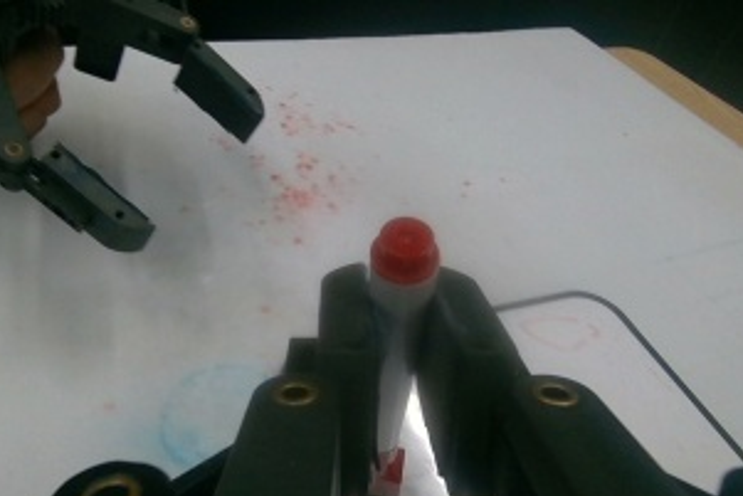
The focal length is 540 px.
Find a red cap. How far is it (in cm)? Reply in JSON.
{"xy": [403, 245], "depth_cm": 8.8}
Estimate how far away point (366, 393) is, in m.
0.079
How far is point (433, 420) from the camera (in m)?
0.089
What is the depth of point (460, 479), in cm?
8.1
